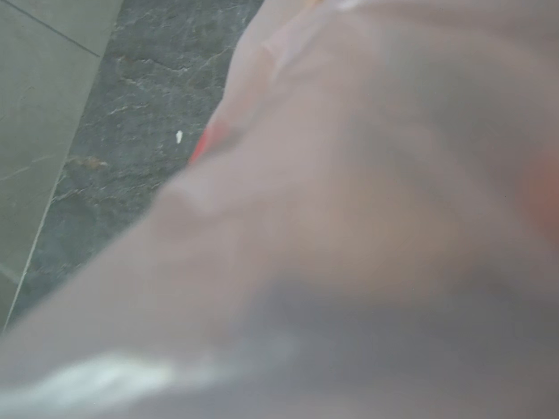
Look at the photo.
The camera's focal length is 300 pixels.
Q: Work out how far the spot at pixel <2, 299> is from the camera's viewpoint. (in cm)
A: 42.8 centimeters
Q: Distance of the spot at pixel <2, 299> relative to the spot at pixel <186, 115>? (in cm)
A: 36.6 centimeters
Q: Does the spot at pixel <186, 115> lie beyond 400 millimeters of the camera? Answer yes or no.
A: no
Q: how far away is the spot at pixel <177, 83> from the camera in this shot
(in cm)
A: 27.8 centimeters
